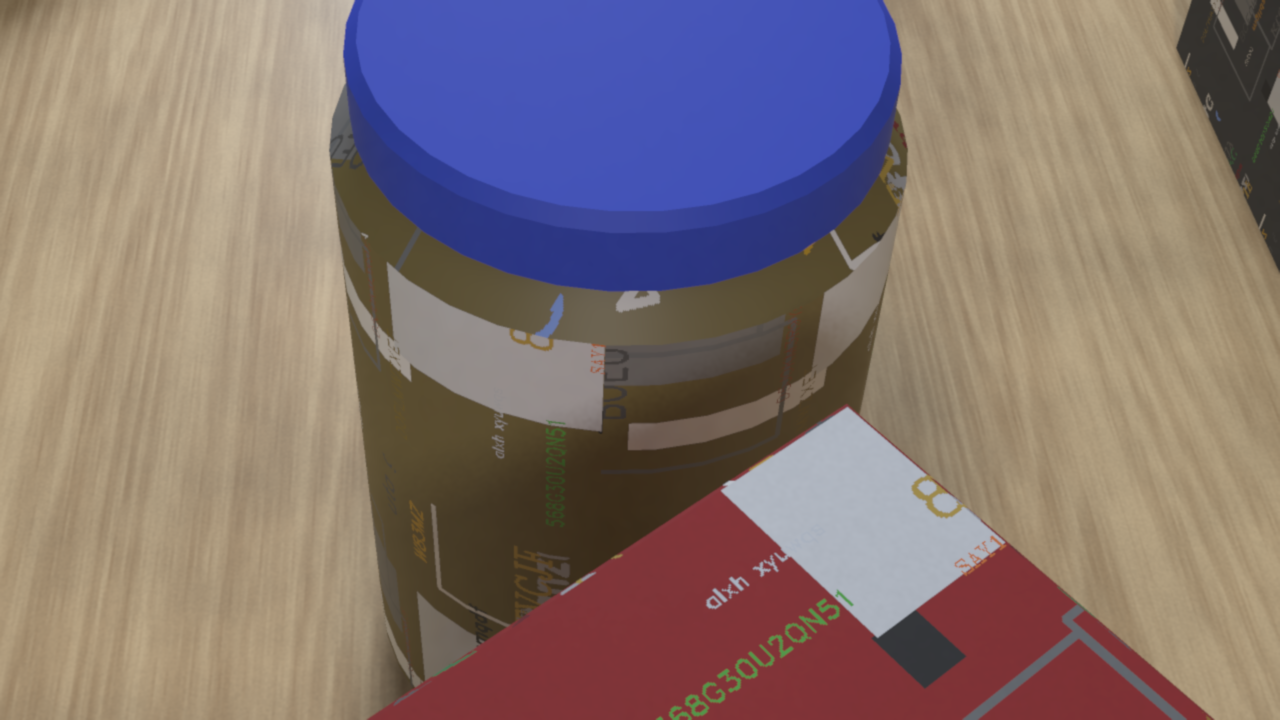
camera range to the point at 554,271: 24.3 centimetres.
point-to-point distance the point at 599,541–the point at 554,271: 5.5 centimetres.
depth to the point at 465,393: 26.4 centimetres.
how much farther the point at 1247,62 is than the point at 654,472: 18.5 centimetres.
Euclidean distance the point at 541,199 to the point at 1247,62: 27.8 centimetres.
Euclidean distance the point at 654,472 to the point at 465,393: 3.0 centimetres.
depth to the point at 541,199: 23.7 centimetres.
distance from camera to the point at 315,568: 37.3 centimetres.
